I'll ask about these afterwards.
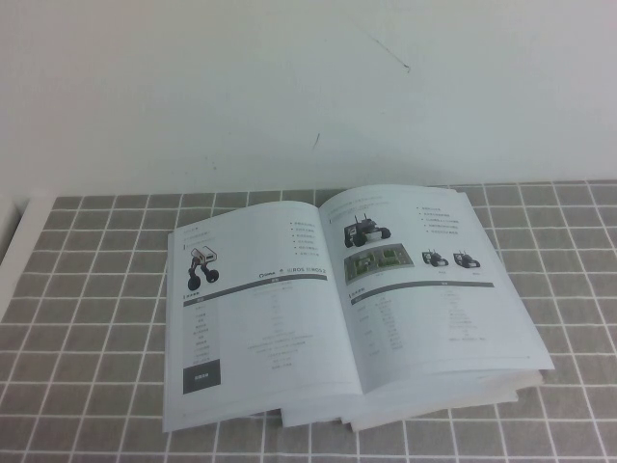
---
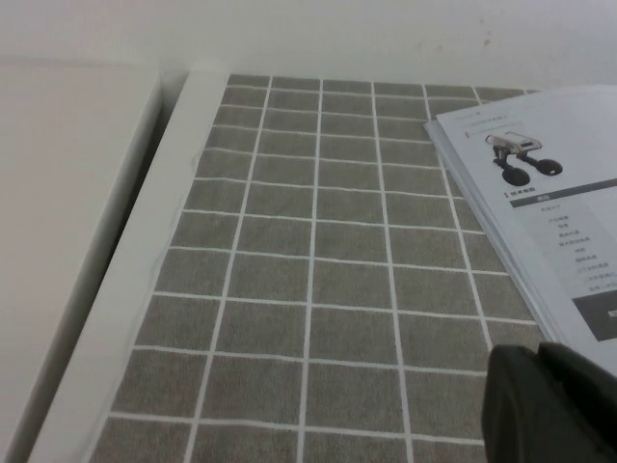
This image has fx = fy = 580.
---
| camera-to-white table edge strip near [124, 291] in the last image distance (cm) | 33.6 |
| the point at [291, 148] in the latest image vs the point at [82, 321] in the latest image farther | point at [291, 148] in the latest image |
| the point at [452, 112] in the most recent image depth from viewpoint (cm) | 50.9 |
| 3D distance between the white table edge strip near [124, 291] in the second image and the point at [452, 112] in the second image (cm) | 32.2 |
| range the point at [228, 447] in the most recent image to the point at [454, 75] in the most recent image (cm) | 43.2 |
